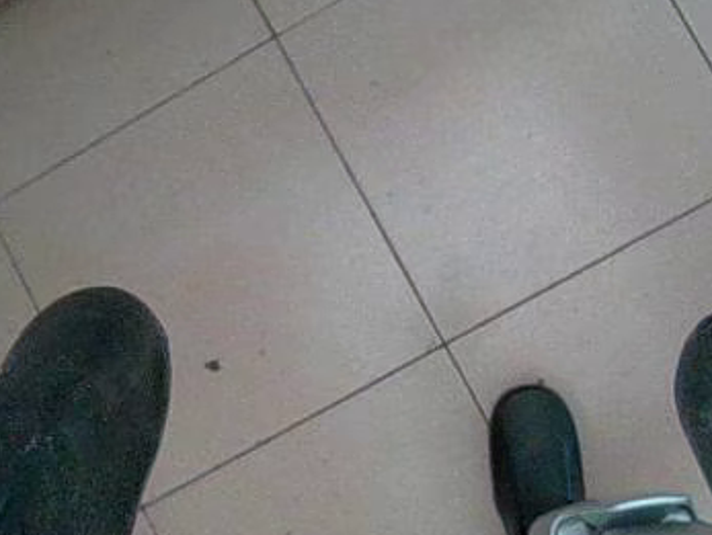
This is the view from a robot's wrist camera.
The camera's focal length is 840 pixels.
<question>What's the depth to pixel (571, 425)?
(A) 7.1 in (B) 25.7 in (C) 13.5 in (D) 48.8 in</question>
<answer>(B) 25.7 in</answer>
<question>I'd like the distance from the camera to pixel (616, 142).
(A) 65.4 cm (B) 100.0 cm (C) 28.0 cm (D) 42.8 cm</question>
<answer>(A) 65.4 cm</answer>
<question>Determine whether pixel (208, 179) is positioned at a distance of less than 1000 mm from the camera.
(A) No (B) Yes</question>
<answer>(B) Yes</answer>
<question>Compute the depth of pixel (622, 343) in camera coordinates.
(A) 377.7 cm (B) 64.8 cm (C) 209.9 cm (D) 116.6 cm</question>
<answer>(B) 64.8 cm</answer>
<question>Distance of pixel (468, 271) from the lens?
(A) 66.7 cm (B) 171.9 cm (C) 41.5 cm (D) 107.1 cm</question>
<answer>(A) 66.7 cm</answer>
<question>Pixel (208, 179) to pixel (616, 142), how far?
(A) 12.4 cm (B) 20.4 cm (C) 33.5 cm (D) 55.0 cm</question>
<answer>(C) 33.5 cm</answer>
